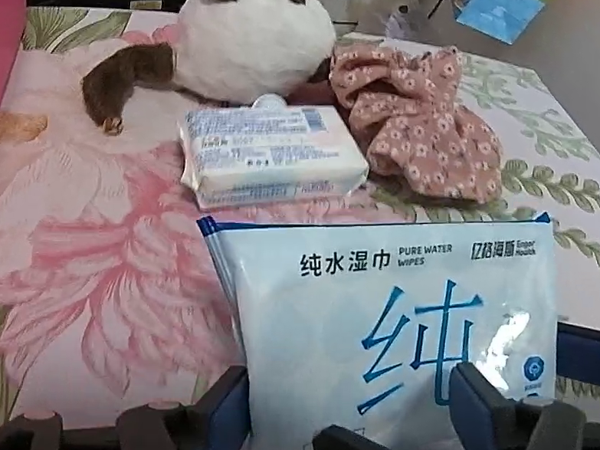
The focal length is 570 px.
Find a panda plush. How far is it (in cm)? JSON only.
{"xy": [258, 32], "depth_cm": 25.4}
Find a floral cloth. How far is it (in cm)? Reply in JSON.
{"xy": [418, 132], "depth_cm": 25.7}
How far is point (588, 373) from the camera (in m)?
0.177
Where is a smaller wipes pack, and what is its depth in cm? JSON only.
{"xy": [273, 151], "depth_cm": 24.0}
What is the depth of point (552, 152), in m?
0.358
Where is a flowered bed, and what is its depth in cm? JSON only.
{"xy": [88, 248], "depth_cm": 20.6}
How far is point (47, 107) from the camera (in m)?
0.251
